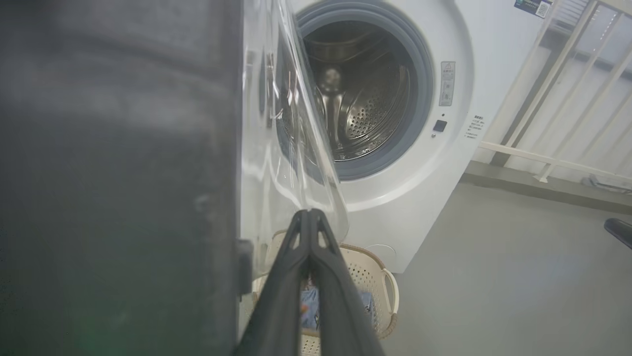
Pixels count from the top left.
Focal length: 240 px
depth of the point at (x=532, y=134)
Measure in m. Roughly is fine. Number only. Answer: 1.3
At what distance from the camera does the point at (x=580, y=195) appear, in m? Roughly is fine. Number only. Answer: 1.3
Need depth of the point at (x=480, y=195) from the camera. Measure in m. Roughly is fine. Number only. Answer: 1.3
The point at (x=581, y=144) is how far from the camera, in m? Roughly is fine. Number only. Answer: 1.2
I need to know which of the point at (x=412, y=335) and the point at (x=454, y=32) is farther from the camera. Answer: point at (x=412, y=335)
